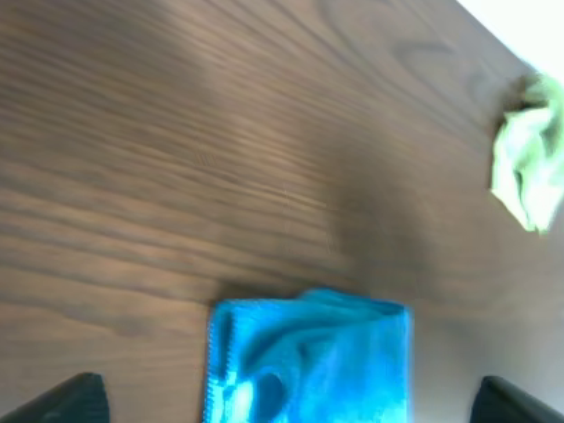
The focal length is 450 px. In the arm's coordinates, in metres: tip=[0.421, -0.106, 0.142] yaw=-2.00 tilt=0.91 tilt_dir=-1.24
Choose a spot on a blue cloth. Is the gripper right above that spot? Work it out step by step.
Blue cloth: pixel (307, 405)
Spot straight below the gripper: (56, 338)
Error right in the image ≈ 0.117 m
Error up in the image ≈ -0.039 m
Image right, in the arm's axes = (cos(yaw), sin(yaw)) = (cos(-2.00), sin(-2.00)) = (-0.416, -0.909)
Image up, in the arm's axes = (-sin(yaw), cos(yaw)) = (0.909, -0.416)
Move = error right × image right + error up × image up = 0.117 × (-0.416, -0.909) + (-0.039) × (0.909, -0.416) = (-0.084, -0.090) m
Target = tip + move = (0.421, -0.106) + (-0.084, -0.090) = (0.337, -0.196) m
Length of the move = √((-0.084)² + (-0.090)²) = 0.123 m
Lined up (within 0.02 m)? 0.123 ≥ 0.02, so no
